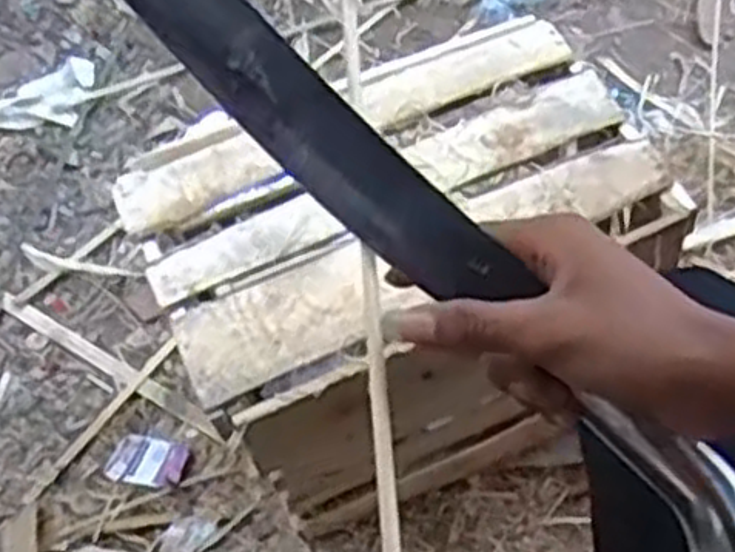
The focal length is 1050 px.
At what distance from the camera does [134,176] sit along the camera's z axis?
1.103 meters

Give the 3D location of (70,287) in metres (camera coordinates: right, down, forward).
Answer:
(-0.426, 0.015, 1.539)

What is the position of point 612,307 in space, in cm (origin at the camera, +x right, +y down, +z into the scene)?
(9.3, 1.2, 39.4)

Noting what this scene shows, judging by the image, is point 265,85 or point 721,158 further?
point 721,158

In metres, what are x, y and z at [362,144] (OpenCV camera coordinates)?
(-0.002, -0.055, 0.436)

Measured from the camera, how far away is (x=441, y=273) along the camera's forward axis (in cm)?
43.6

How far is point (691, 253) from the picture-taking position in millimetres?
1491

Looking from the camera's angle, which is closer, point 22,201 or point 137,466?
point 137,466

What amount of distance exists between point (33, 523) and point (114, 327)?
0.283 m

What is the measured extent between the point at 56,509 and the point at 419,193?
1.076m

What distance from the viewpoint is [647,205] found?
1046 mm

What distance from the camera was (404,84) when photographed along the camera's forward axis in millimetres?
1148

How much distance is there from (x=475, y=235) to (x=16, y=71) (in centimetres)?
152.2

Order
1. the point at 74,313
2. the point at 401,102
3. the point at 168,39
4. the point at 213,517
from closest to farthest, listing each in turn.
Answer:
the point at 168,39
the point at 401,102
the point at 213,517
the point at 74,313

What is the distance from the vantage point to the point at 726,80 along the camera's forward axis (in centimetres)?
164.1

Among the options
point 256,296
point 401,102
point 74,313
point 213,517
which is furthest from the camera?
point 74,313

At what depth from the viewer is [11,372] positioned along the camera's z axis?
4.839ft

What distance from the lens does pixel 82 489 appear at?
1385 millimetres

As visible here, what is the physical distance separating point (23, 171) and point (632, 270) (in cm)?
141.6

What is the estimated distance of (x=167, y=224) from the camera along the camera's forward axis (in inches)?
42.62

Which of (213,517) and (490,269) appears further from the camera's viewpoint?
(213,517)

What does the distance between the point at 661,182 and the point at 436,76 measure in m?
0.274

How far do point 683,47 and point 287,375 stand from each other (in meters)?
1.040
